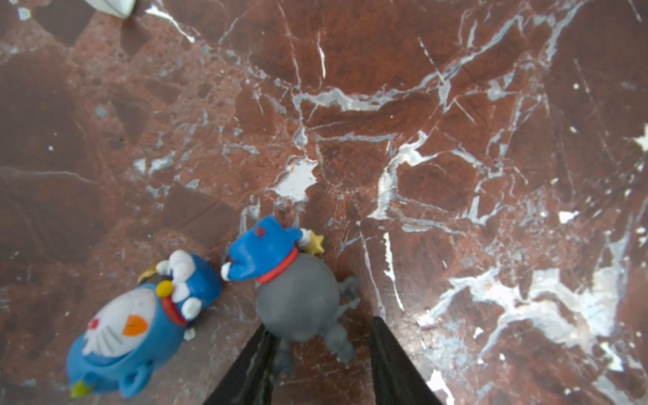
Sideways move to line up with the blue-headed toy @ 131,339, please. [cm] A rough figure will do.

6 left

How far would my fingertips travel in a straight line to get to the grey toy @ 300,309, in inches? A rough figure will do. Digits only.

1

